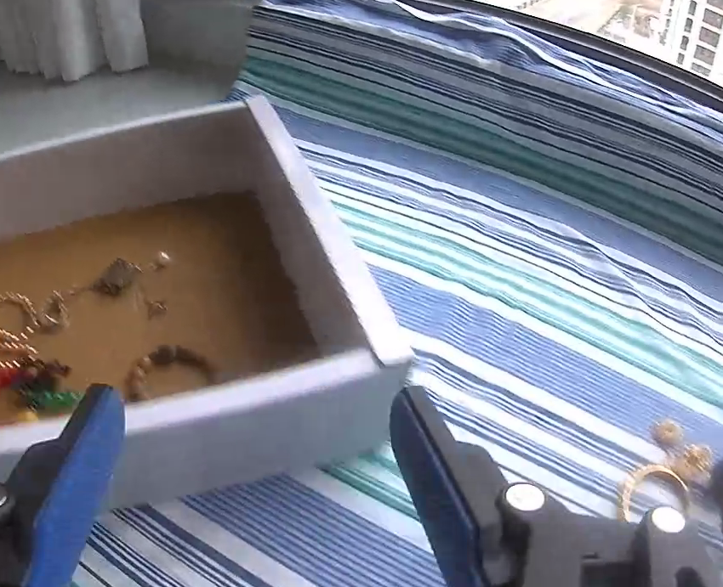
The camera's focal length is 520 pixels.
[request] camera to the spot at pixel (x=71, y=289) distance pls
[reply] 40.6 centimetres
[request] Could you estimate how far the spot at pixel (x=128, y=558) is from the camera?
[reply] 26.7 centimetres
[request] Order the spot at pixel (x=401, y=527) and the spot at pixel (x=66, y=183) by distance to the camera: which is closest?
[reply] The spot at pixel (x=401, y=527)
